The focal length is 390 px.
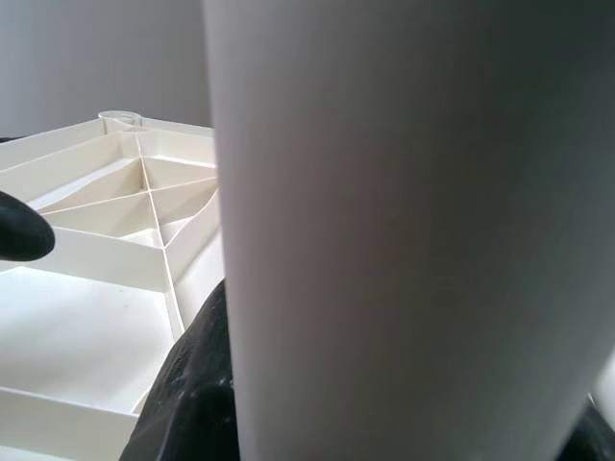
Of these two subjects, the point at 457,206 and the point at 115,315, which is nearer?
the point at 457,206

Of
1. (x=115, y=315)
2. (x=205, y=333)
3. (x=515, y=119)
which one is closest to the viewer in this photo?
(x=515, y=119)

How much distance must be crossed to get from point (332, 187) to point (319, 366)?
0.090 ft

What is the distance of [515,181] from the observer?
4.6 centimetres

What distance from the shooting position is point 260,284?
0.060 metres

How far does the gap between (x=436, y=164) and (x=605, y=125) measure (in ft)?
0.065

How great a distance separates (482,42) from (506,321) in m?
0.036

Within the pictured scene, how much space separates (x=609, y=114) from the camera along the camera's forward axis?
45 mm

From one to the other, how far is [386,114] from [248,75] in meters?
0.019

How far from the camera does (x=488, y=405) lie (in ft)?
0.199

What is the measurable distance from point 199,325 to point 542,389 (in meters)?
0.059

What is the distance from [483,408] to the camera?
2.39 inches

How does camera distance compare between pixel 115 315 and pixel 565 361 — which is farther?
pixel 115 315

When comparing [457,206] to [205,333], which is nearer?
[457,206]

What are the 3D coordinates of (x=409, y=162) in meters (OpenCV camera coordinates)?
(0.012, -0.008, 0.047)

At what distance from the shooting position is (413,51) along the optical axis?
0.044 meters

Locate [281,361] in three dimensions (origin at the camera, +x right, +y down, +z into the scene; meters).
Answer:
(-0.004, 0.021, 0.061)

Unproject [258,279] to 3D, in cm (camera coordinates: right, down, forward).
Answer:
(-0.8, 0.8, 6.0)

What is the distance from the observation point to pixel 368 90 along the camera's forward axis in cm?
4.6

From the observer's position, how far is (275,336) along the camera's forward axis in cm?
6.0

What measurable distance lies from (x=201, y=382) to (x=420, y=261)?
1.58 inches

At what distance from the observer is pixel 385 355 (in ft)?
0.182

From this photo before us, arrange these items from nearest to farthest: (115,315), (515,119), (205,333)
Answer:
(515,119) < (205,333) < (115,315)
